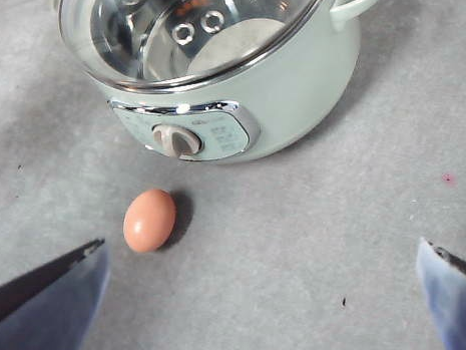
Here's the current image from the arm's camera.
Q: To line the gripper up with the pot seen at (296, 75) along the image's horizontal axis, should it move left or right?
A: Right.
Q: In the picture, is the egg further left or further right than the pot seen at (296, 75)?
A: Left.
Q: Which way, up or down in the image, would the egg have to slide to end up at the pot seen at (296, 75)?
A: Up.
